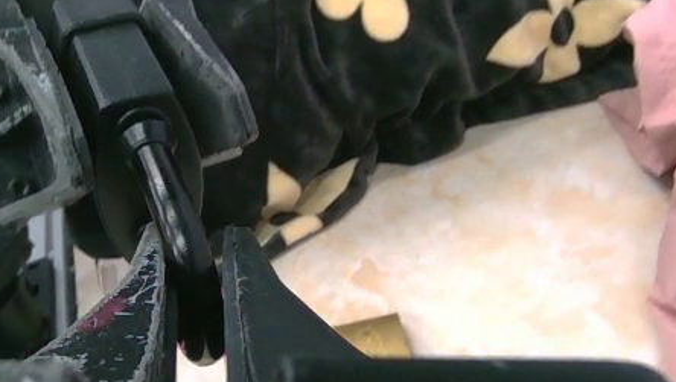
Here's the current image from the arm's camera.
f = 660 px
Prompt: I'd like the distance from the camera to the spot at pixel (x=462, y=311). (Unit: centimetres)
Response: 50.4 centimetres

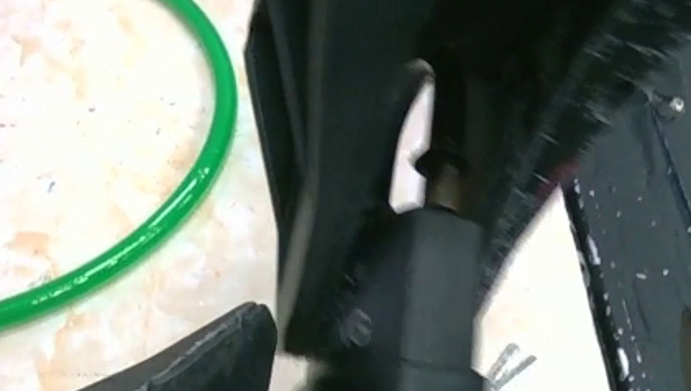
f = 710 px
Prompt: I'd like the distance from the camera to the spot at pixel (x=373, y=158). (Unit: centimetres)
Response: 13.1 centimetres

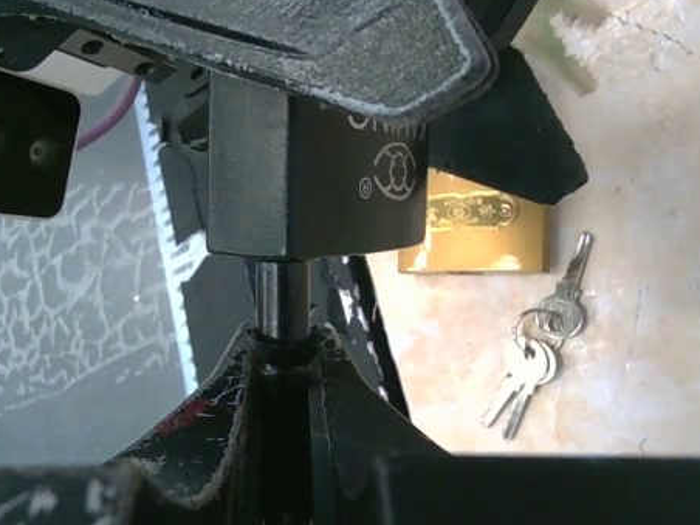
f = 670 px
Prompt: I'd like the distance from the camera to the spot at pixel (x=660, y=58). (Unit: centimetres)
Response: 26.5 centimetres

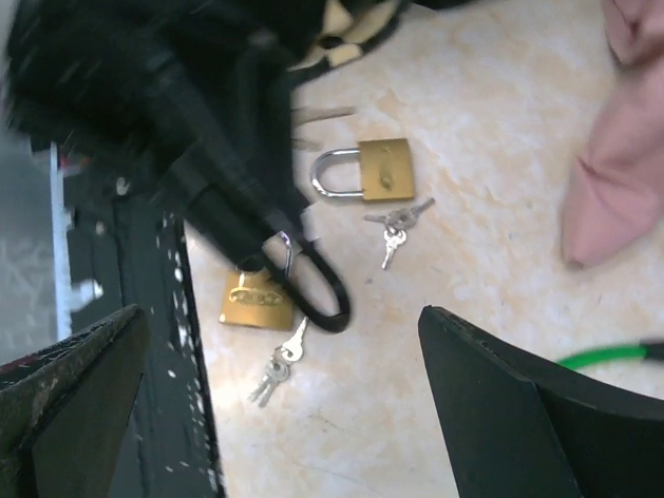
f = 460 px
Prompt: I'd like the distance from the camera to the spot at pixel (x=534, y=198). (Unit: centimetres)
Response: 46.0 centimetres

